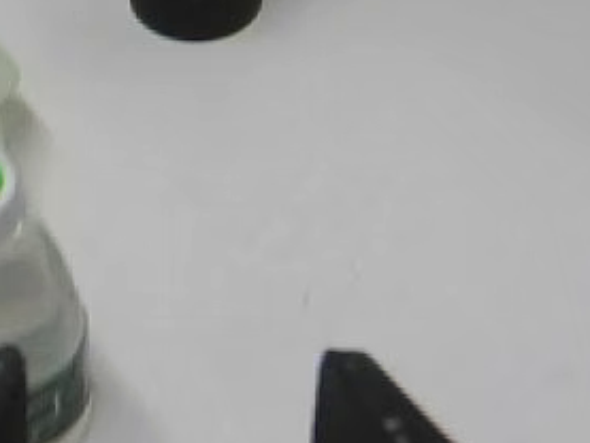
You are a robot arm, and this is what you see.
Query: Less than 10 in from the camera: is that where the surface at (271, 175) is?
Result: no
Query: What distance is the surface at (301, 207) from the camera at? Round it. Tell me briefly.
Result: Maybe 20 in.
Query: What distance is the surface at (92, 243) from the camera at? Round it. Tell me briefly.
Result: It's roughly 19 in from the lens.
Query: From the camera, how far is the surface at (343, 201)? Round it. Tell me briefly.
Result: 21 in.
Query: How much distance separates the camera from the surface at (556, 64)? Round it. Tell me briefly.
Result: 23 in from the camera.
